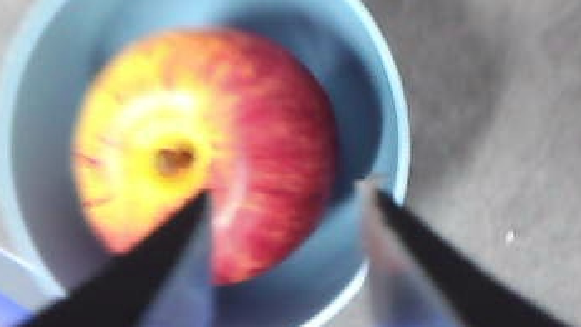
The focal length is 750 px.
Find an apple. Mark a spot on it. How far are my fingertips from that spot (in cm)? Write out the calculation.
Where the fingertips would meet: at (294, 206), depth ≈ 13.4 cm
Apple: at (213, 110), depth ≈ 19.1 cm
Forward = object depth − fingertip depth = 19.1 − 13.4 = 5.7 cm
Right of the fingertips ≈ -2.1 cm
Down from the fingertips ≈ -1.4 cm
Total distance = √(forward² + right² + down²) = √(5.7² + (-2.1)² + (-1.4)²) = 6.2 cm
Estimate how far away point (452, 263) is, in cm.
9.2
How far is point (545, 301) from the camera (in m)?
0.231
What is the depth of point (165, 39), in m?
0.207
